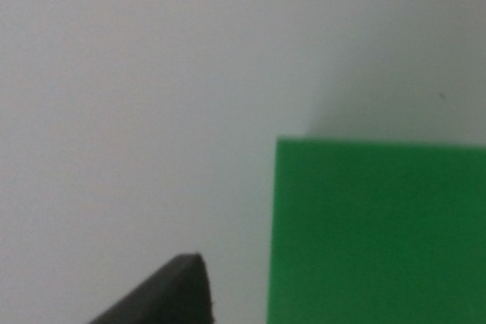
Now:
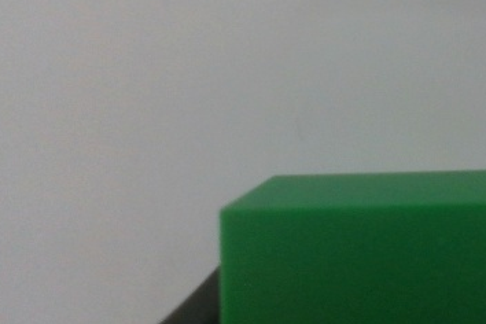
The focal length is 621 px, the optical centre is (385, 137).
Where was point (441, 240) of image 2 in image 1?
moved
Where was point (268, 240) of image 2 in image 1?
moved
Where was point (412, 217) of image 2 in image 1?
moved
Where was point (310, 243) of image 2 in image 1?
moved
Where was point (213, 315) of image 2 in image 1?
on the gripper
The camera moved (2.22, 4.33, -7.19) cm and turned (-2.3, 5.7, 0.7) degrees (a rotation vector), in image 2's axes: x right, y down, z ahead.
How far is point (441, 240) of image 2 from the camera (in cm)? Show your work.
Match in image 1: it moved, so can't triangulate
Depth by eye ≈ 9.4 cm
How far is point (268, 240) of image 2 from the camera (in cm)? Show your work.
Match in image 1: it moved, so can't triangulate
Depth by eye ≈ 9.2 cm
